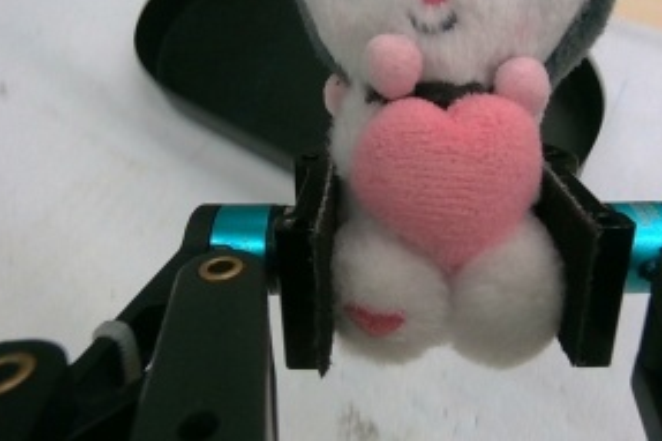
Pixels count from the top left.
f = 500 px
I'm about to grab the pink heart at <444, 178>. How wide is it (inches)? Tell me briefly.
Answer:
roughly 1.1 inches
Tell me how far into the scene the pink heart at <444, 178> sits, measured from the camera. (Unit: inches) Answer in a sentence.
Answer:
It's about 2.9 inches away.
